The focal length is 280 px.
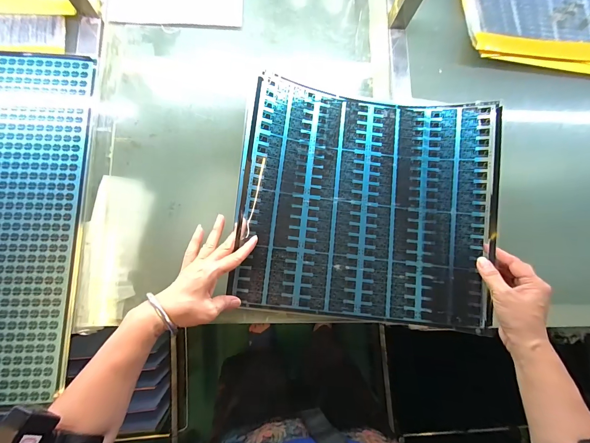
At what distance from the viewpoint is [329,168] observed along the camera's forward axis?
0.44 meters

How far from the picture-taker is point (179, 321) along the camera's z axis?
32.6 cm

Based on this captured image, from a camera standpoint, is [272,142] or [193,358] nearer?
[272,142]

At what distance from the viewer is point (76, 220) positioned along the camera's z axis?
1.302 ft

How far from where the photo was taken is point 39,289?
1.250 ft

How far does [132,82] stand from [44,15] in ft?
0.55

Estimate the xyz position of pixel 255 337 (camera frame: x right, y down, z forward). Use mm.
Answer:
(-160, 462, 1134)

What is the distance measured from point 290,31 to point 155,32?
0.22m

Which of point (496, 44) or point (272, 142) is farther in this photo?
point (496, 44)

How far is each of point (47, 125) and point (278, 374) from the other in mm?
771

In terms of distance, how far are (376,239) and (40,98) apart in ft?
1.80

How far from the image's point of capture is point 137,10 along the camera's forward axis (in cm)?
45.0

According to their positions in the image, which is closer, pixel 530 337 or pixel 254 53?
pixel 530 337

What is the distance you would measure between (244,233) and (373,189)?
21.1 centimetres

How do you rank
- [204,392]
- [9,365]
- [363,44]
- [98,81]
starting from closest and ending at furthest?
1. [9,365]
2. [98,81]
3. [363,44]
4. [204,392]

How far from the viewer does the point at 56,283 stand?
386 millimetres

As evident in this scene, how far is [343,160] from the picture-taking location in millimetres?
447

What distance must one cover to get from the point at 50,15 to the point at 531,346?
2.662 feet

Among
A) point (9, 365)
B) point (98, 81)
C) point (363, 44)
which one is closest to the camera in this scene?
point (9, 365)

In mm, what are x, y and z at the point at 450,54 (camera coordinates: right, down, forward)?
(269, -290, 494)

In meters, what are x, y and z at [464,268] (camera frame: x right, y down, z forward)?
(0.250, 0.068, 0.427)

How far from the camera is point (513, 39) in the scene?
0.50m

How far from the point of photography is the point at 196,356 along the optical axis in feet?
3.67
